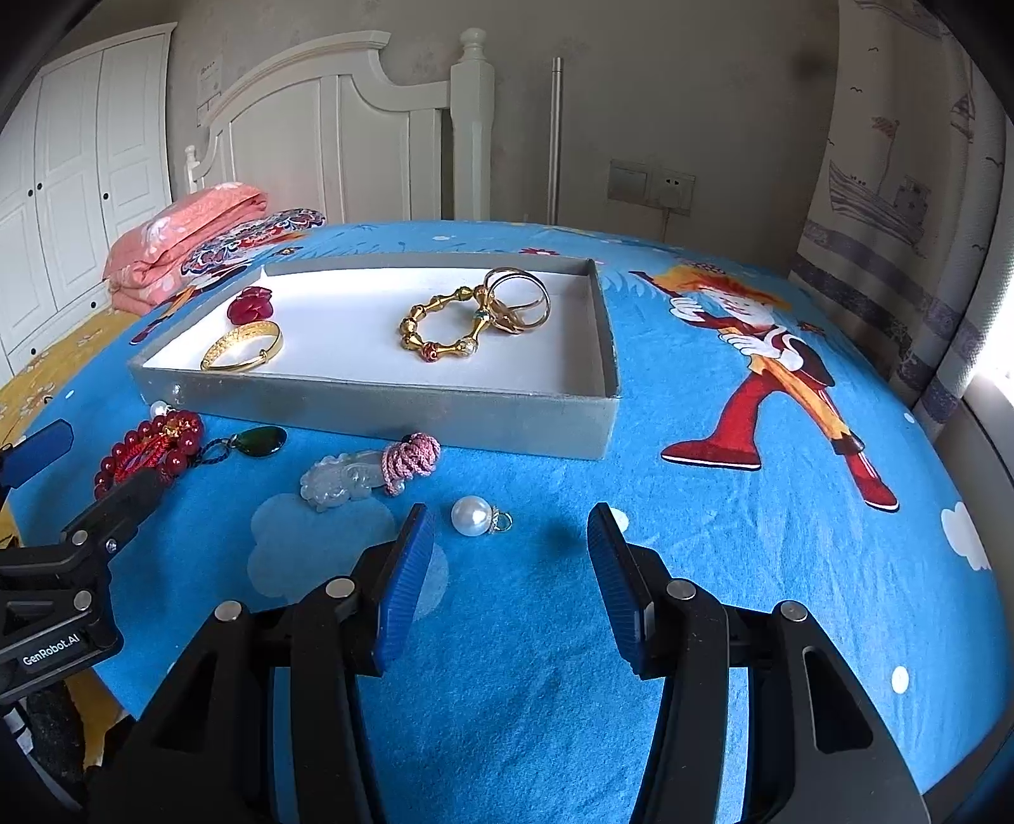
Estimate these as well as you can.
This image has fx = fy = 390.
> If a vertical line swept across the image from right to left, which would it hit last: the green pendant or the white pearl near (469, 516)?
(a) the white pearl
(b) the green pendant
(b)
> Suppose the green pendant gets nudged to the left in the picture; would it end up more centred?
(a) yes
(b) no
(b)
